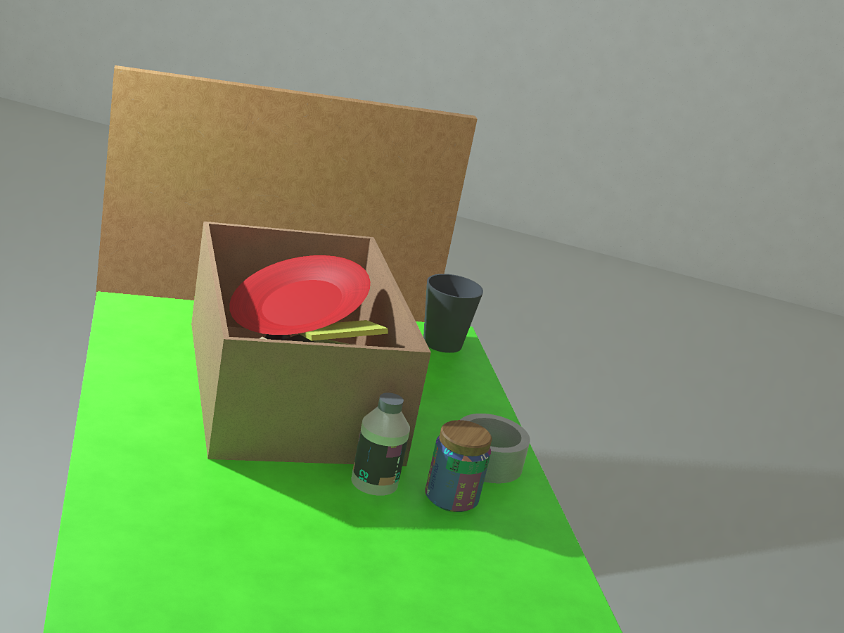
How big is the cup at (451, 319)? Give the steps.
Actual size: about 13.0 cm
Opposite edges: (448, 352), (456, 275)
Size in the image = sqrt((456 - 448)^2 + (352 - 275)^2) = 77 px
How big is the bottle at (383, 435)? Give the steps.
Actual size: about 13.2 cm
Opposite edges: (372, 494), (392, 393)
Size in the image = sqrt((392 - 372)^2 + (494 - 393)^2) = 103 px
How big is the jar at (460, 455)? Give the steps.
Actual size: about 11.3 cm
Opposite edges: (447, 510), (469, 421)
Size in the image = sqrt((469 - 447)^2 + (510 - 421)^2) = 92 px
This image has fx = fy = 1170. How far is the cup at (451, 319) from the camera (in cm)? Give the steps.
Distance = focal length * actual size / size in the image = 1170 * 13.0 / 77 = 197.5 cm
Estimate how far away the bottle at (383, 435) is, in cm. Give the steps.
Distance = focal length * actual size / size in the image = 1170 * 13.2 / 103 = 149.9 cm
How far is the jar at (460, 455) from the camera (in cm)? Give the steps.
Distance = focal length * actual size / size in the image = 1170 * 11.3 / 92 = 143.7 cm
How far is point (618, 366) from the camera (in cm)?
398.8
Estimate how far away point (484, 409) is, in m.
1.723
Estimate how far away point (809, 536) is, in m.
3.211
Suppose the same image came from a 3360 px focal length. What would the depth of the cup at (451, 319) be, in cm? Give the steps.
Distance = focal length * actual size / size in the image = 3360 * 13.0 / 77 = 567.3 cm
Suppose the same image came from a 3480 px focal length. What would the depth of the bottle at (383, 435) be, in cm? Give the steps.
Distance = focal length * actual size / size in the image = 3480 * 13.2 / 103 = 446.0 cm
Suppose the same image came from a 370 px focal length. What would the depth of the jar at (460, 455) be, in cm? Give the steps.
Distance = focal length * actual size / size in the image = 370 * 11.3 / 92 = 45.4 cm
